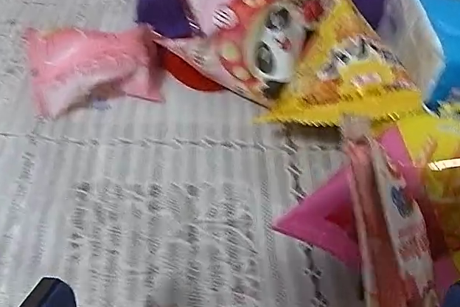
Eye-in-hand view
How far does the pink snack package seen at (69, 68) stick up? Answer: 2.2 cm
